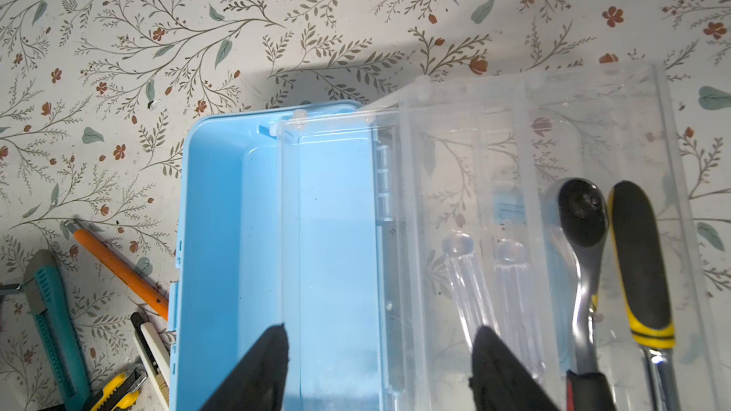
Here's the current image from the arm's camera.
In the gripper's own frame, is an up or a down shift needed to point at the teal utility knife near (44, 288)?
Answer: down
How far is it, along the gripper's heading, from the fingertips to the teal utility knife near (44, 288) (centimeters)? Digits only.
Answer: 18.4
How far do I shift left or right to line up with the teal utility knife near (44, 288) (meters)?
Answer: left: 0.345
